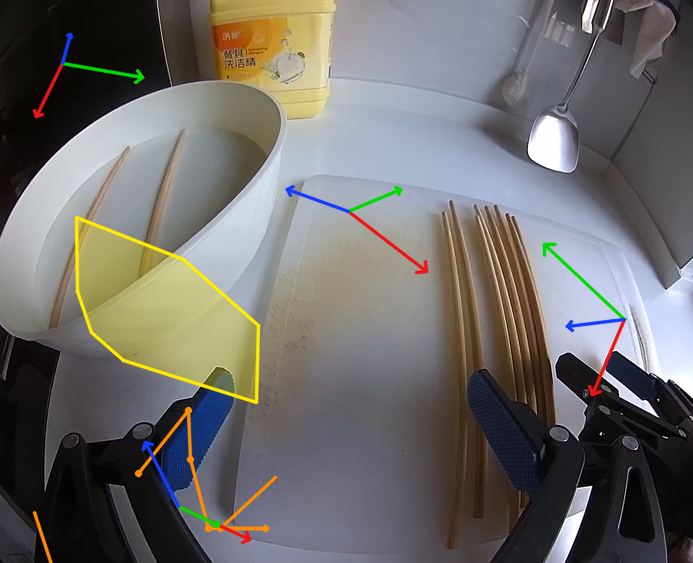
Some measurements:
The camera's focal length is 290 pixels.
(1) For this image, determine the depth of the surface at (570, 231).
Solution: The surface at (570, 231) sits about 24.8 centimeters away.
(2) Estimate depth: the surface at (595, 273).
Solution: Maybe 21.9 centimeters.
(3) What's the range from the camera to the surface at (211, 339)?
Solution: Looks like 17.0 centimeters.
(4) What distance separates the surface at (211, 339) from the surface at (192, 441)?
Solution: 10.9 centimeters or so.
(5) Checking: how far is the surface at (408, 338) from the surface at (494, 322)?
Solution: Estimated: 6.4 centimeters.
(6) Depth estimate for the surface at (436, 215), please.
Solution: Somewhere near 23.1 centimeters.
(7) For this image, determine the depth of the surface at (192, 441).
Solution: Roughly 7.0 centimeters.
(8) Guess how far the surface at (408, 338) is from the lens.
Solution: 17.1 centimeters or so.
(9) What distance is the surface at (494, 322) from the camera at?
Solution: Estimated at 17.9 centimeters.
